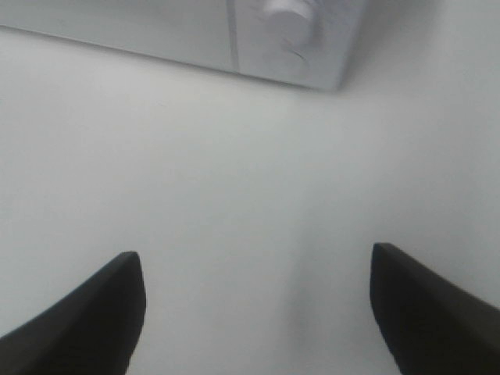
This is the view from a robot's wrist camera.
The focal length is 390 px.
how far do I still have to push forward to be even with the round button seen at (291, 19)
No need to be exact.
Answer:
19 cm.
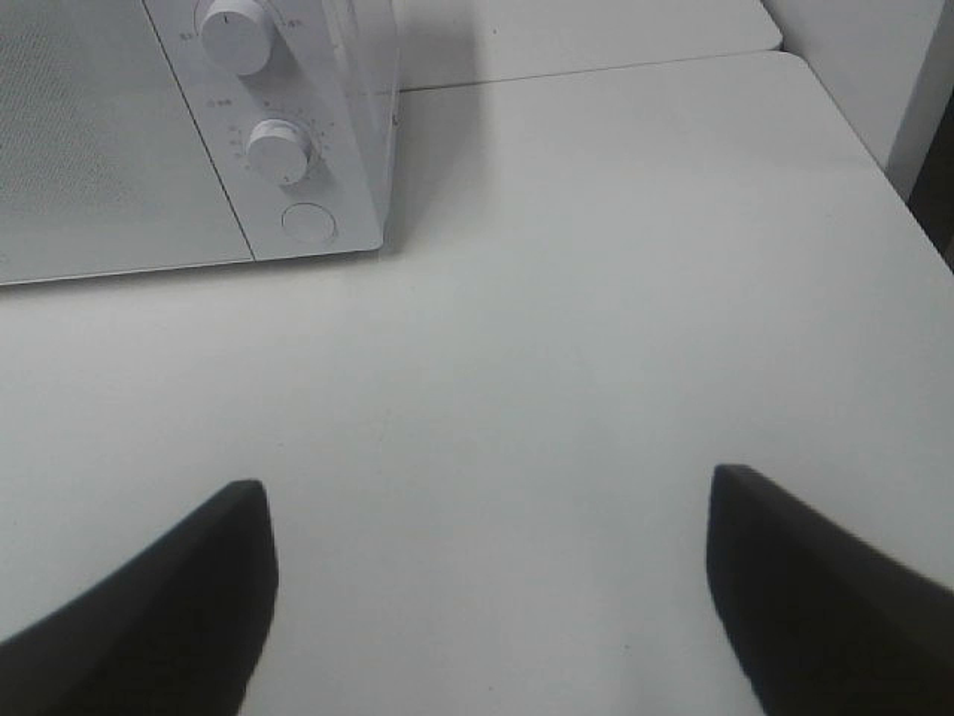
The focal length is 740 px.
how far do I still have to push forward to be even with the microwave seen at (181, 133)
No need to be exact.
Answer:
37 cm.
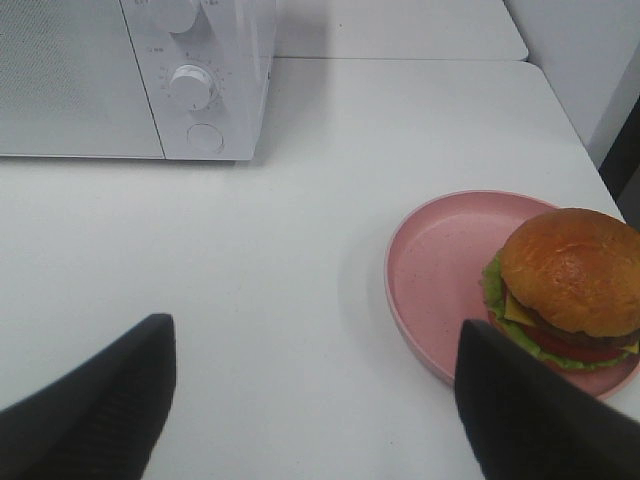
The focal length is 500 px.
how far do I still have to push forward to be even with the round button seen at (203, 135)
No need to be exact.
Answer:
40 cm.
